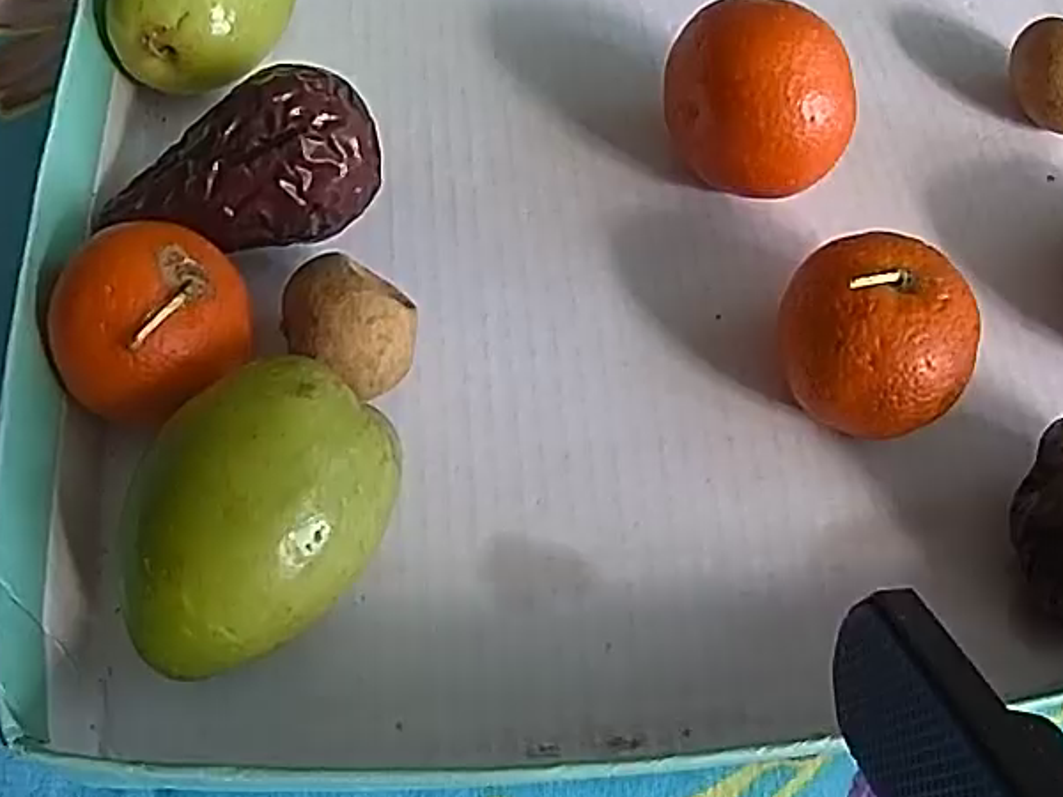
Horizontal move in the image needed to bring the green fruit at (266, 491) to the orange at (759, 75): right.
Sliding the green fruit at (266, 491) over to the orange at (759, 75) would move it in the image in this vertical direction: up.
